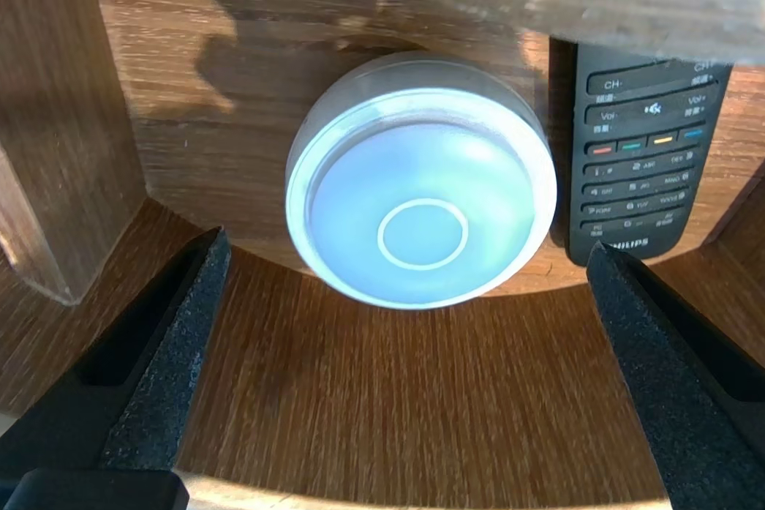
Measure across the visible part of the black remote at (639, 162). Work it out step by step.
Real span ~ 4.9 cm
Opposite edges: (573, 153), (701, 171)
Span in pixels = sqrt((701 - 573)**2 + (171 - 153)**2) = 129 px
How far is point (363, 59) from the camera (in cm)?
16.6
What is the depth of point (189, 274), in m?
0.102
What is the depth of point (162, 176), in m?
0.196
